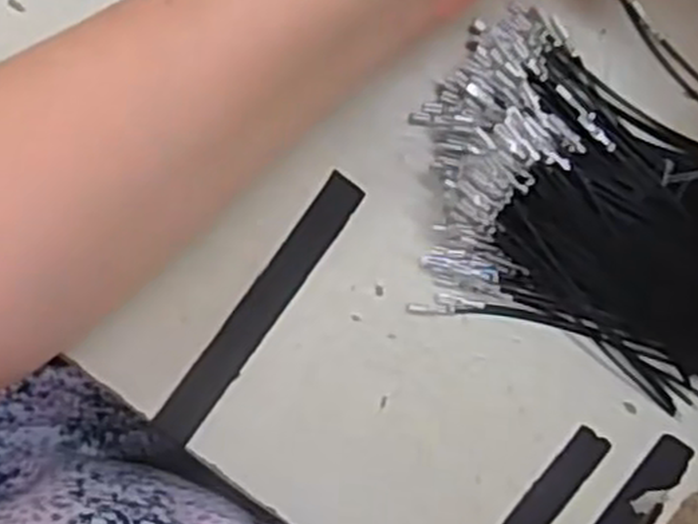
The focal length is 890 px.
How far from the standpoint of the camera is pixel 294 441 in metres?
0.333

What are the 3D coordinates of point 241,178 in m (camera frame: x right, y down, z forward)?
(-0.036, -0.027, 0.298)

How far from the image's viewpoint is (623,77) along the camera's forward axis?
13.41 inches

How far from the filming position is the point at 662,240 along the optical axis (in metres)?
0.328

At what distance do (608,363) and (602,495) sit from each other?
51mm

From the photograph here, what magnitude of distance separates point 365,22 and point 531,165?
0.080 m

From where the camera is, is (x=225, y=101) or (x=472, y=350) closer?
(x=225, y=101)

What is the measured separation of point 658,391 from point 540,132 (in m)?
0.110

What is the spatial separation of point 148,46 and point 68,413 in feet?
0.962

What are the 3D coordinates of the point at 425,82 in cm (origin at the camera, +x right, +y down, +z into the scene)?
(2.8, -6.6, 33.6)

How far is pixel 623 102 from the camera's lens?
1.103 ft

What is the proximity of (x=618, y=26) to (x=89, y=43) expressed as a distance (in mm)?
194

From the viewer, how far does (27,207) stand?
0.259m

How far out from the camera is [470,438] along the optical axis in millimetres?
336

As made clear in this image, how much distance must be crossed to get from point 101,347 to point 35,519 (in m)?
0.070

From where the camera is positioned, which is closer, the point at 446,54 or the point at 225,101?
the point at 225,101

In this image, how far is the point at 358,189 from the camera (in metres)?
0.335

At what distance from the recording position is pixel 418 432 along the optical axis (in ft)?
1.104

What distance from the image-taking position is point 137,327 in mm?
331

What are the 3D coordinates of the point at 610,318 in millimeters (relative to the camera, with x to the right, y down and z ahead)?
(95, 21, 327)
